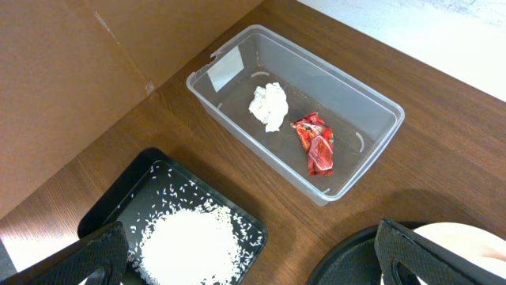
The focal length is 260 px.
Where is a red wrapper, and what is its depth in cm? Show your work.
Pixel: (315, 133)
Endpoints: (307, 115), (328, 174)
Apparent size = √((328 - 307)² + (174 - 115)²) = 63 px
Real size ≈ 11.2 cm
Depth = focal length × real size / apparent size = 260 × 11.2 / 63 = 46.2 cm
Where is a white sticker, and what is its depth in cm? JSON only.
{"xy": [229, 66], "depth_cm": 50.3}
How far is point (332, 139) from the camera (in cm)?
47.4
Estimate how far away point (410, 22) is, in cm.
50.0
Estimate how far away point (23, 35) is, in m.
0.34
